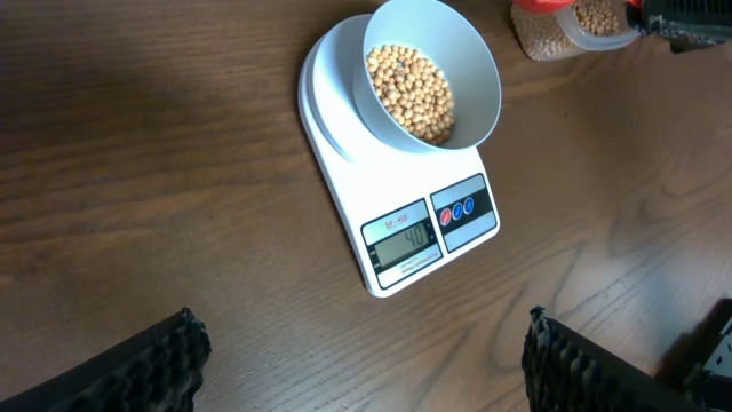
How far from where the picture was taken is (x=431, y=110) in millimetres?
309

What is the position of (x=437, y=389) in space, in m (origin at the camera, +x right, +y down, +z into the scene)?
(0.059, 0.159, 0.320)

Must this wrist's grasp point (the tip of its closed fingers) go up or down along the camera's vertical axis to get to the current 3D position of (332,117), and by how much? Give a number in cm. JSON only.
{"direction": "up", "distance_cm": 10.1}

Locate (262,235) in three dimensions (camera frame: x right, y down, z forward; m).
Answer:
(-0.080, 0.022, 0.278)

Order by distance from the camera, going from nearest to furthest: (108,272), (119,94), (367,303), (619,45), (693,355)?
(108,272) < (119,94) < (367,303) < (619,45) < (693,355)

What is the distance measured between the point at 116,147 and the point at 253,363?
0.175 metres

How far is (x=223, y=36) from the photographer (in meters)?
0.292

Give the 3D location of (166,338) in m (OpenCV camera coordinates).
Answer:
(-0.047, 0.031, 0.085)

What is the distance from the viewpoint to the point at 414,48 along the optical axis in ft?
1.035

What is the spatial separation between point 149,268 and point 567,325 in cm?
40.7

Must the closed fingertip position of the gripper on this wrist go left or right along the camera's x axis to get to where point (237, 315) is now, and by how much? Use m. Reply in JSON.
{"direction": "left", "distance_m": 0.092}

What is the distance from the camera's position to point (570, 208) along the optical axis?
1.440 feet

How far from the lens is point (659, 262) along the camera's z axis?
503mm

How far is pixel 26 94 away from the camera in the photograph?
231 millimetres

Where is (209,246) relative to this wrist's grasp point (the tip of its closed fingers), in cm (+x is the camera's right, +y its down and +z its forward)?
(-11.1, -0.5, 16.6)

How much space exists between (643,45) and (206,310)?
726 millimetres

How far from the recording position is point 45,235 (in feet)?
0.729

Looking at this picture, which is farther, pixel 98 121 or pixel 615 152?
pixel 615 152

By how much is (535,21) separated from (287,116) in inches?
12.18

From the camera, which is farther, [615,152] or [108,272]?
[615,152]

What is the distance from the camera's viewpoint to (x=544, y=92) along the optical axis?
45.7cm

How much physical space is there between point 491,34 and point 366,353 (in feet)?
1.226

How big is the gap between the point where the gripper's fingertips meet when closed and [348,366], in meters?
0.215

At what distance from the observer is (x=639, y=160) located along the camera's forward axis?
0.526 metres

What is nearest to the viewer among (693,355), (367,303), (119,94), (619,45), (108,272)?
(108,272)

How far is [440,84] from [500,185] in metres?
0.136

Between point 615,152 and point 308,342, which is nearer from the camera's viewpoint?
point 308,342
